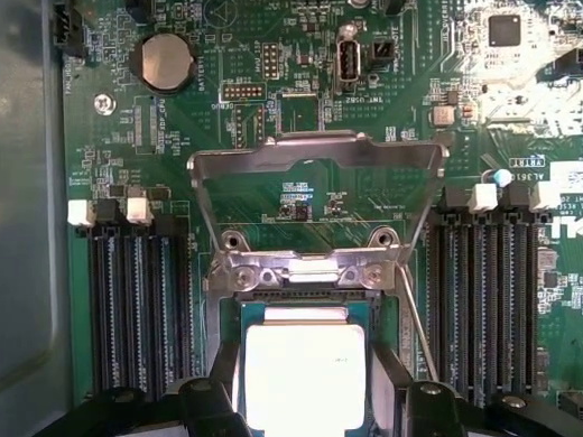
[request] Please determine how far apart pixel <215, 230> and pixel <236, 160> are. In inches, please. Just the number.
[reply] 2.4
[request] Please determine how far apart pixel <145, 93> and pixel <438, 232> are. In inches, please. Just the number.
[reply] 4.7
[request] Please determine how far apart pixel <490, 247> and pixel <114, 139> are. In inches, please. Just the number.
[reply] 5.6
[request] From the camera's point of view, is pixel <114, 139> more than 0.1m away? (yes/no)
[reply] yes
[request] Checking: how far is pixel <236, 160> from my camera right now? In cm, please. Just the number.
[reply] 10.4
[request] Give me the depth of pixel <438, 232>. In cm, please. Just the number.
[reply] 16.0
